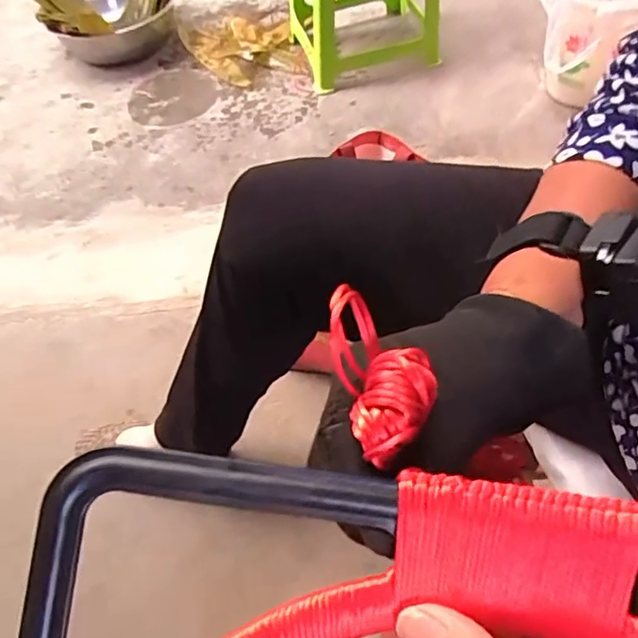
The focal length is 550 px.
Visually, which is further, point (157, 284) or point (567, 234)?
point (157, 284)

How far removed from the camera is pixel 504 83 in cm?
136.7

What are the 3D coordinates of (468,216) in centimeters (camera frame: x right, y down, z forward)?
(13.4, -9.0, 50.3)

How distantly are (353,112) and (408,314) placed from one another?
91.5cm

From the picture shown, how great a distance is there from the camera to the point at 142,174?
4.168 feet

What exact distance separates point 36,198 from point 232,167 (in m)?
0.449

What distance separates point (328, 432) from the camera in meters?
0.211

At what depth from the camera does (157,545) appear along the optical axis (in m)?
0.770

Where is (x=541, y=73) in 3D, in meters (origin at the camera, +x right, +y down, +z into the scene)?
(0.521, -0.570, 1.351)

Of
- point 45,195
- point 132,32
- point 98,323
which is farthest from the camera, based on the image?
point 132,32

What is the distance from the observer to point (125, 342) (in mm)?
964

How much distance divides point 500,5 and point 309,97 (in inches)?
25.39

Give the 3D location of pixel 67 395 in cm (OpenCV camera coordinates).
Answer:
(-40.3, 12.5, 87.3)

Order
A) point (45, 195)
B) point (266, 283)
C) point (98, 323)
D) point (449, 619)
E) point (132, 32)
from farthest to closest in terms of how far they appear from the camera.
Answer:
1. point (132, 32)
2. point (45, 195)
3. point (98, 323)
4. point (266, 283)
5. point (449, 619)

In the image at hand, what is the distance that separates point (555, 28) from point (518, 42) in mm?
285

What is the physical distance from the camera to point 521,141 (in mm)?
1277

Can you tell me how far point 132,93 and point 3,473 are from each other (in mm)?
1027

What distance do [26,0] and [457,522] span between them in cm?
182.0

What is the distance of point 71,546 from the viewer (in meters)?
0.190

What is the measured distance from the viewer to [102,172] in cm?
129.5

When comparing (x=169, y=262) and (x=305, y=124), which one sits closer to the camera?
(x=169, y=262)

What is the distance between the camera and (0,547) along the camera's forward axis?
2.458 feet

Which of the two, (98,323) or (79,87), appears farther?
(79,87)
